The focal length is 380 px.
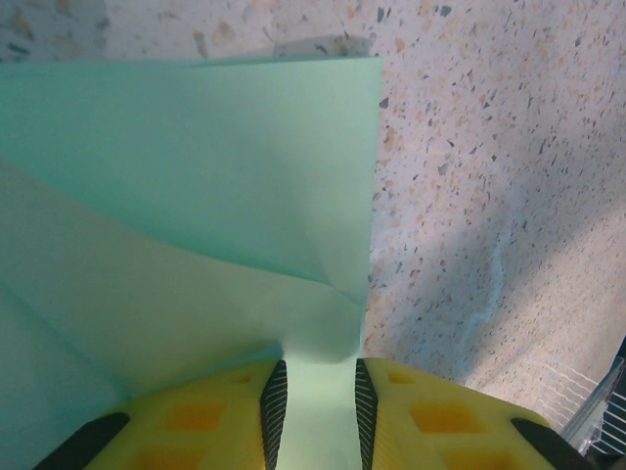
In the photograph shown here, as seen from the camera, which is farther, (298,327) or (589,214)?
(589,214)

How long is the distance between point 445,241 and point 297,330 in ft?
0.190

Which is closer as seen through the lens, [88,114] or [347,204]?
[88,114]

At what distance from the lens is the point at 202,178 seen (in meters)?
0.065

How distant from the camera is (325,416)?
113 mm

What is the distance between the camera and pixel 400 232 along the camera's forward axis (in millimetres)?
105

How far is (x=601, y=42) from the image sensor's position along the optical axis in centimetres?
14.3

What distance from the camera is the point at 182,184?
0.063 m

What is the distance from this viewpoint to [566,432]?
44.5cm

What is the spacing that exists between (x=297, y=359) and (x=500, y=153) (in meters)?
0.091

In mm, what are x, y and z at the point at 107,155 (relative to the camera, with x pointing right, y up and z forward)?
(-30, 12, 55)

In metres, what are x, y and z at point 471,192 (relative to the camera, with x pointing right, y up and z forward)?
(0.051, 0.013, 0.121)

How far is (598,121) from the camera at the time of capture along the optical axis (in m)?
0.169

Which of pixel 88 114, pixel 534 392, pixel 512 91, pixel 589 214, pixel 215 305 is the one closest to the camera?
pixel 88 114

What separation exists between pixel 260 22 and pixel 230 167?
0.024 metres

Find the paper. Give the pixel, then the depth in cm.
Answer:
(196, 166), 6.3 cm

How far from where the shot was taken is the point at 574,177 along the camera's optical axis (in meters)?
0.175

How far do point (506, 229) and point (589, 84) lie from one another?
0.221 feet
